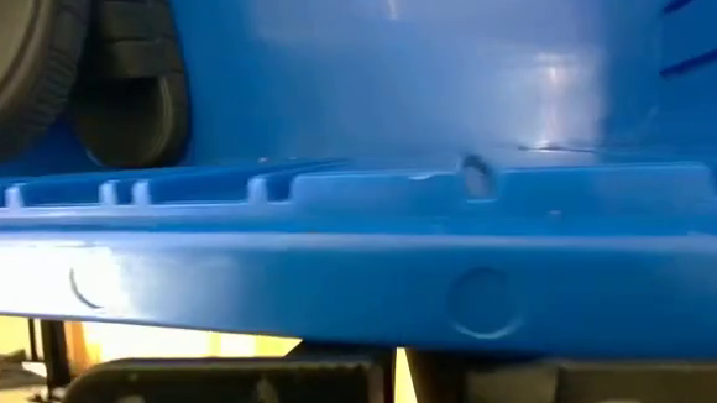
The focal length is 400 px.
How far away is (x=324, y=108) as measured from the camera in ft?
0.833

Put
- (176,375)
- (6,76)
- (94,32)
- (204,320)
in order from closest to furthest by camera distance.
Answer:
(176,375)
(204,320)
(6,76)
(94,32)

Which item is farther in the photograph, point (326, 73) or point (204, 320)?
point (326, 73)

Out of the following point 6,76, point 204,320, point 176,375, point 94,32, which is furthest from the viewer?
point 94,32

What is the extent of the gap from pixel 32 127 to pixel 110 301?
15.1cm

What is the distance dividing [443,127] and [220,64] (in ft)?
0.504

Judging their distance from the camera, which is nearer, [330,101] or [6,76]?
[6,76]

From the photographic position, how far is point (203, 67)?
0.271 meters

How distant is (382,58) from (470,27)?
0.053 m

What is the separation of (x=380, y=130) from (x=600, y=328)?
208mm

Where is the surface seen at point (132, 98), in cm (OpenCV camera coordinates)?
(-13.8, -6.3, 24.4)

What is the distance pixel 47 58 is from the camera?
0.540ft

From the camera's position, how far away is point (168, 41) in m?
0.255

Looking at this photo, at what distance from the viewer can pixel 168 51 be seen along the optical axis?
0.253 m

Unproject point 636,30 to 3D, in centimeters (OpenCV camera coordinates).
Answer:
(14.6, -9.0, 20.8)

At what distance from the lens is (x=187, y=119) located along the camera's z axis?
0.268 meters

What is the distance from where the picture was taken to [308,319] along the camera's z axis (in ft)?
0.186

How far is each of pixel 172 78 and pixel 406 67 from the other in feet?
0.481

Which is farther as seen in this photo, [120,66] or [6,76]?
[120,66]

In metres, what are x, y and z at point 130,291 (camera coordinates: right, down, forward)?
(-0.037, 0.015, 0.065)

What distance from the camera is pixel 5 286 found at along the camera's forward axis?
0.074 meters

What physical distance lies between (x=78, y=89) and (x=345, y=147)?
161mm

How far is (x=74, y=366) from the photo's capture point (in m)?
0.345
